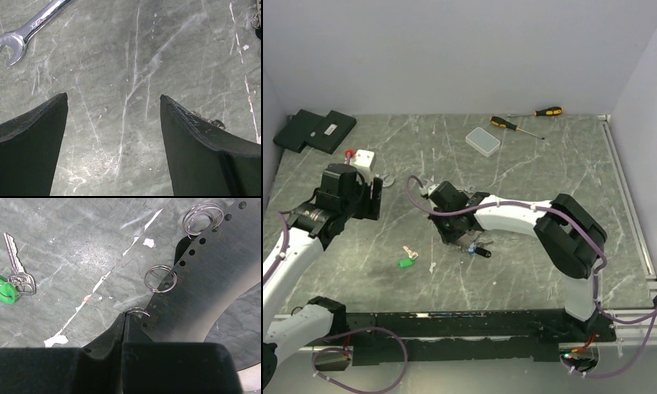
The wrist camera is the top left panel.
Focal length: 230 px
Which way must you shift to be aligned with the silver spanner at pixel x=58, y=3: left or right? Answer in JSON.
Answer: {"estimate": "left"}
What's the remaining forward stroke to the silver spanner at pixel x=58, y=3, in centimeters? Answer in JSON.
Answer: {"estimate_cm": 18.6}
